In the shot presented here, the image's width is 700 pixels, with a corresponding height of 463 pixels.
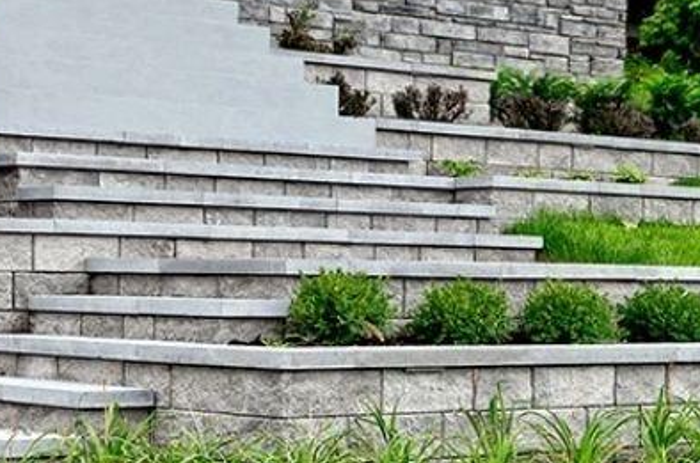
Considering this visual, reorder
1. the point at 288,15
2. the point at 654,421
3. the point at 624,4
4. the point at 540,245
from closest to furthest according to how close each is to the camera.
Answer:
the point at 654,421
the point at 540,245
the point at 288,15
the point at 624,4

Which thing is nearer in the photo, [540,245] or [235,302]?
[235,302]

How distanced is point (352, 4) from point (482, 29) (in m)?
1.33

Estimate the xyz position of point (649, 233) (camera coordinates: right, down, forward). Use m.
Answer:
(1.51, 0.01, 8.65)

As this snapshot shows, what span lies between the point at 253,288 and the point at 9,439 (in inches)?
54.8

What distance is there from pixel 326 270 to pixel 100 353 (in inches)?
33.7

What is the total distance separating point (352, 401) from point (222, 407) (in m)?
0.41

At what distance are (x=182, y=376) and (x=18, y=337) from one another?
1.06m

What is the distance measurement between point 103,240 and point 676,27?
15827 mm

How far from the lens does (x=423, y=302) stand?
5999 millimetres

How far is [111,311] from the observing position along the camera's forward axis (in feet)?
20.4

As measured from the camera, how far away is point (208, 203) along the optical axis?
735 centimetres

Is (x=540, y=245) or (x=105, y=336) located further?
(x=540, y=245)

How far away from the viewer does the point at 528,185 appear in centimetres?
864

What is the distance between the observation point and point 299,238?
7037 mm

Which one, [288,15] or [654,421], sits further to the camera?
[288,15]

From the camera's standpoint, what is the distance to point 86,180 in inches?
289

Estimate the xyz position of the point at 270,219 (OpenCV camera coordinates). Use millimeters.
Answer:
(-357, -56, 7571)

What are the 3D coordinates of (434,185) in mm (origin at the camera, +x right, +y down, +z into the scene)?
(422, -231, 8562)

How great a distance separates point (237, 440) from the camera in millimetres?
5107

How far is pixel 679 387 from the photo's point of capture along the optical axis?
6.11m

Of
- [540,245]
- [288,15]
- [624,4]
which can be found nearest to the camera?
[540,245]

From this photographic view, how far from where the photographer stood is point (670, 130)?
11.5 meters
